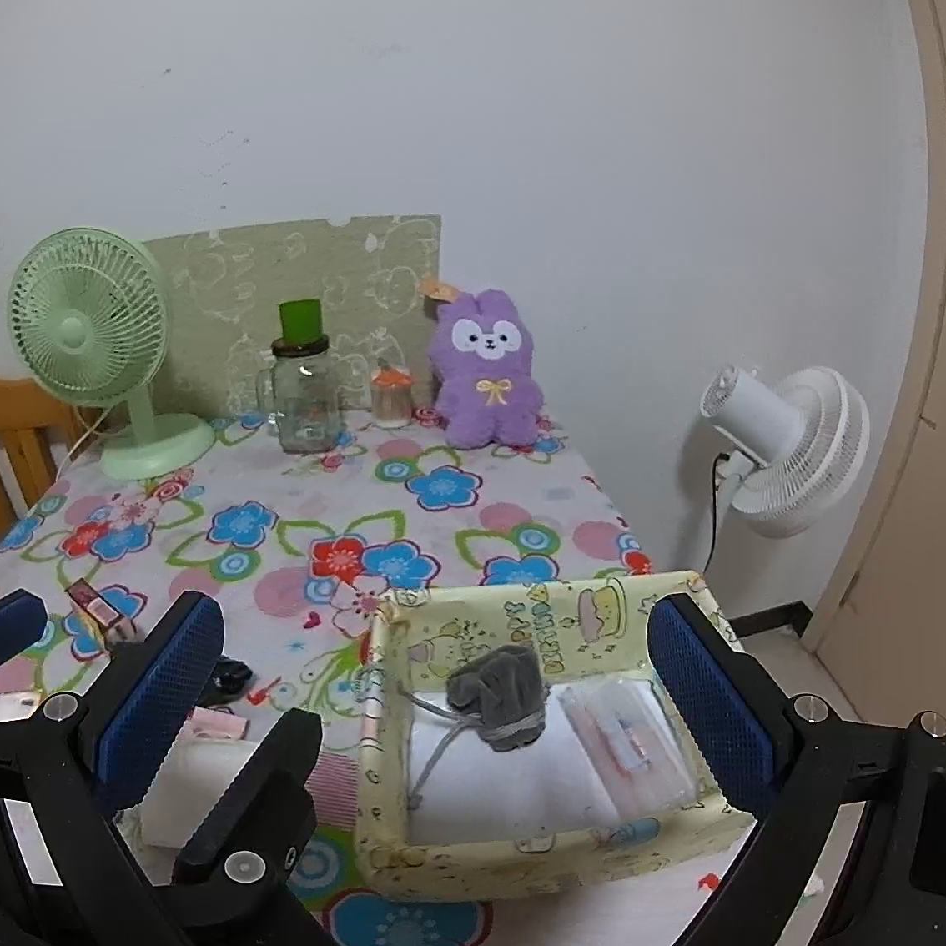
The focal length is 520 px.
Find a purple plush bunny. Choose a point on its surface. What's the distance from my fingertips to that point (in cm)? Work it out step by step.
Where the fingertips would meet: pixel (438, 592), depth ~ 12.9 cm
Purple plush bunny: pixel (490, 396), depth ~ 62.5 cm
Ahead = object depth - fingertip depth = 62.5 - 12.9 = 49.6 cm
Right of the fingertips ~ 6.8 cm
Down from the fingertips ~ -10.3 cm
Total distance = sqrt(ahead**2 + right**2 + down**2) = sqrt(49.6**2 + 6.8**2 + (-10.3)**2) = 51.1 cm
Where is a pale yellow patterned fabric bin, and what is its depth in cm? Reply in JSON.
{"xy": [588, 626], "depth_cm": 28.6}
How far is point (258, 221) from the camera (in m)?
0.63
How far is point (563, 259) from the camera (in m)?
0.69
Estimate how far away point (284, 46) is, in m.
0.51
